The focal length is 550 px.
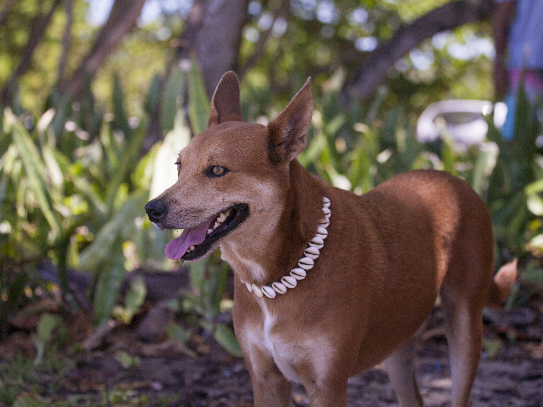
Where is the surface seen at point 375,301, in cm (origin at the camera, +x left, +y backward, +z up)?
(-41, -216, -38)

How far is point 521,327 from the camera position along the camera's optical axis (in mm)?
4043

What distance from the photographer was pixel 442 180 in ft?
8.85

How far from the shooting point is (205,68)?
5.88 m

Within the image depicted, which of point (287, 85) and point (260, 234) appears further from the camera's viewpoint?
point (287, 85)

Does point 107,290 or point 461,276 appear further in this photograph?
point 107,290

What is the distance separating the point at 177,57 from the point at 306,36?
9.11 meters

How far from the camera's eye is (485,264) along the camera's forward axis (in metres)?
2.56

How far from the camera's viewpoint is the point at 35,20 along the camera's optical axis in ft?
46.1

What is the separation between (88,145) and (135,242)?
4.87ft

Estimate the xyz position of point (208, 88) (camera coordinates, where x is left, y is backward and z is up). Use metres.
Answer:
(0.67, -5.89, 1.23)

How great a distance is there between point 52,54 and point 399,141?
73.9 feet

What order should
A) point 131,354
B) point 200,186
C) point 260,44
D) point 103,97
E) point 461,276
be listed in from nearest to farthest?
point 200,186 → point 461,276 → point 131,354 → point 260,44 → point 103,97

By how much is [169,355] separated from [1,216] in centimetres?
155

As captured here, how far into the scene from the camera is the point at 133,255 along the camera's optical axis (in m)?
4.97

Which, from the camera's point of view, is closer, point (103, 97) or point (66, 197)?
point (66, 197)

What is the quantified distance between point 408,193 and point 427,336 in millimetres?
1659

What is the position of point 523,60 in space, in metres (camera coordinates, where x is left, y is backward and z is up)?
(-2.52, -5.54, 1.43)

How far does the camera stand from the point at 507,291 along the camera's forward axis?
283cm

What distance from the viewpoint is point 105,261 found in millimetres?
3607

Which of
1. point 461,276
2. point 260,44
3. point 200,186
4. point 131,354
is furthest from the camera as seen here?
point 260,44

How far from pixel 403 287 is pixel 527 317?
227 centimetres

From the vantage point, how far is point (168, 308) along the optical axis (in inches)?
156
